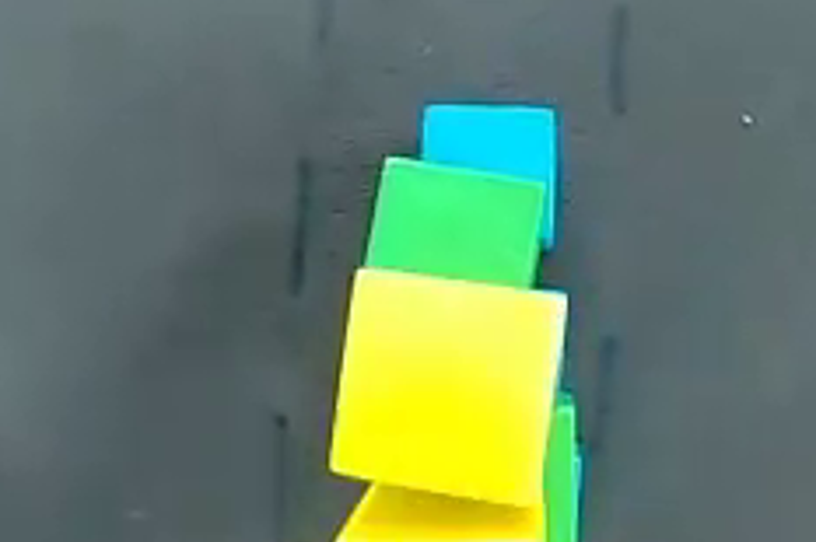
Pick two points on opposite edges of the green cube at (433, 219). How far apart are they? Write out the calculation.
Actual span ≈ 3.0 cm
Opposite edges: (376, 211), (539, 236)
Span in pixels = √((539 - 376)² + (236 - 211)²) = 165 px
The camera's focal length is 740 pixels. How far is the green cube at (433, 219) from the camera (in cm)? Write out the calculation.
Depth = focal length · actual span / span in pixels = 740 · 3.0 / 165 = 13.5 cm
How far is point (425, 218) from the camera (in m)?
0.133
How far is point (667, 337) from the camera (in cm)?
18.3
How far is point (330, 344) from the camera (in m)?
0.195
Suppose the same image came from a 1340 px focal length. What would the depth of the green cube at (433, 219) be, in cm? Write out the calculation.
Depth = focal length · actual span / span in pixels = 1340 · 3.0 / 165 = 24.4 cm
